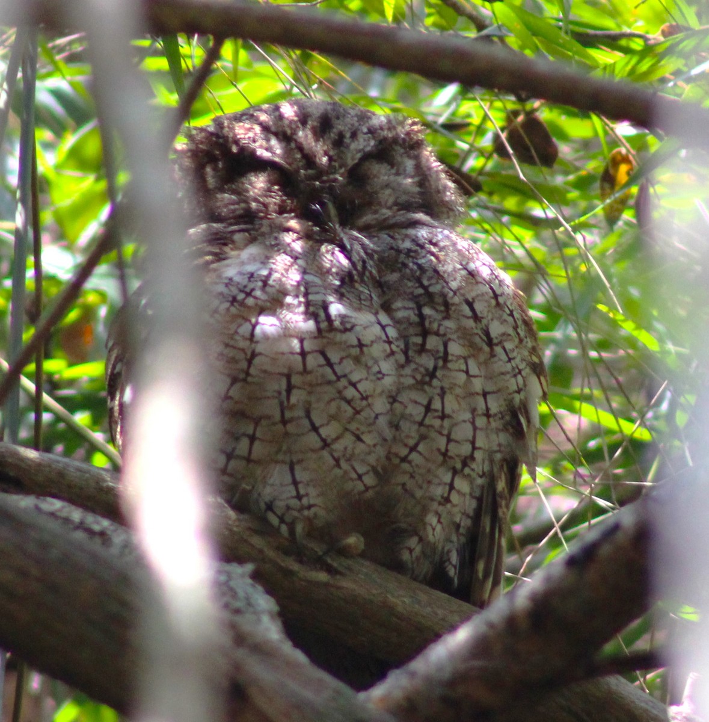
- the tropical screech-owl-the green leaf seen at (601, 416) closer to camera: the tropical screech-owl
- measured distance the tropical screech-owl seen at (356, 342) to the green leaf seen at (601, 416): 0.164 m
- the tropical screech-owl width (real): 0.159 m
